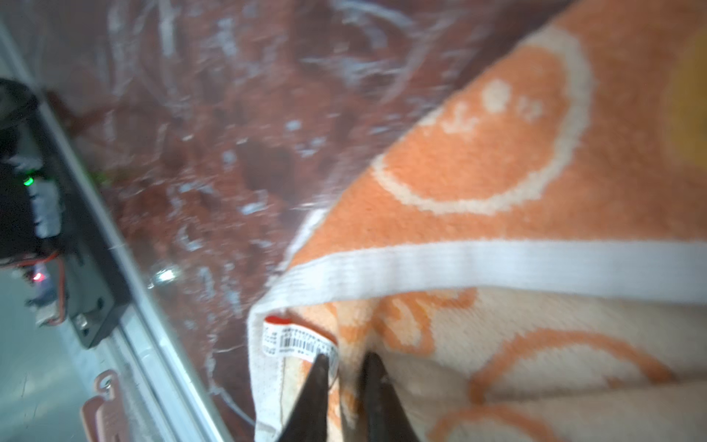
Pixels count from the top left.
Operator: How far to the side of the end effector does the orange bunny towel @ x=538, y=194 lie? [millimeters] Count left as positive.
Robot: -52
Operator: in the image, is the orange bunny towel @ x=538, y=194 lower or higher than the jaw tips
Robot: higher
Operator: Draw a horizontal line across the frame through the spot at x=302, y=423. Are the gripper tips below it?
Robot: no
